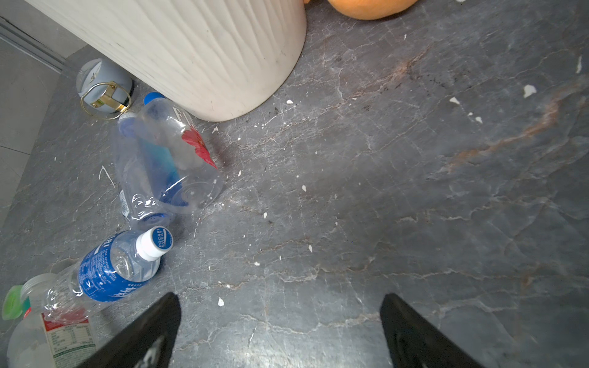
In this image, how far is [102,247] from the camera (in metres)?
0.22

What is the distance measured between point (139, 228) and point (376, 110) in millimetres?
281

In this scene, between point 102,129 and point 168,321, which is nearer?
point 168,321

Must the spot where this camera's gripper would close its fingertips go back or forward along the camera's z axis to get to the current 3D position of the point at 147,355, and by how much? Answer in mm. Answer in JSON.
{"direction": "back", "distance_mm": 28}

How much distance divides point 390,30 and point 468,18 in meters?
0.07

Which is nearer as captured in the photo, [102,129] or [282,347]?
[282,347]

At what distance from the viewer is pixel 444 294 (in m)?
0.15

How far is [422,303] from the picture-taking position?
154 mm

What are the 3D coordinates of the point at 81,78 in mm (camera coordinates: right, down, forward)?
(-358, -178, 370)

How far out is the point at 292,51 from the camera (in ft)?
0.80

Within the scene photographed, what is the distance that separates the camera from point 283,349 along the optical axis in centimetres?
18.3

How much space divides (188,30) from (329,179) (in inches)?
6.74

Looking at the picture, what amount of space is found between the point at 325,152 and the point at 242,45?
12.5 centimetres

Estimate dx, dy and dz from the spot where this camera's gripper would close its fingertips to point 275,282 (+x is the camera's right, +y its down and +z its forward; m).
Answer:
(-0.005, 0.040, 0.107)

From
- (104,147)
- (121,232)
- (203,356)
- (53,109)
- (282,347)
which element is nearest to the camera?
(282,347)

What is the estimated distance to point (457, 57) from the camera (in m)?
0.19

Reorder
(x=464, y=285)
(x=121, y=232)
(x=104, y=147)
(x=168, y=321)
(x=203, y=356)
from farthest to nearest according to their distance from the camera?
1. (x=104, y=147)
2. (x=121, y=232)
3. (x=203, y=356)
4. (x=464, y=285)
5. (x=168, y=321)

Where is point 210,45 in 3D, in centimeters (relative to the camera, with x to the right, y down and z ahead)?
(-6.3, -11.4, 18.2)

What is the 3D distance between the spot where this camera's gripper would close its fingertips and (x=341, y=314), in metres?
0.11

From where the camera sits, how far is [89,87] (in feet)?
1.19

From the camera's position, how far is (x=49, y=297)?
0.769 ft

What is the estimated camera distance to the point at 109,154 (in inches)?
14.89

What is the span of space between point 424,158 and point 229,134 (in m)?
0.22

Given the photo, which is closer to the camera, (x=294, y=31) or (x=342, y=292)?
(x=342, y=292)

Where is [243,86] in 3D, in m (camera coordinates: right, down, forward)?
(-0.043, -0.102, 0.232)

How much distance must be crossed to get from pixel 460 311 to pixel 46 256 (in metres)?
0.60

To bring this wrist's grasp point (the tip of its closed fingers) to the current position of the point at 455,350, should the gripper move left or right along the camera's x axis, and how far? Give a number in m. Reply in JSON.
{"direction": "right", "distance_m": 0.057}
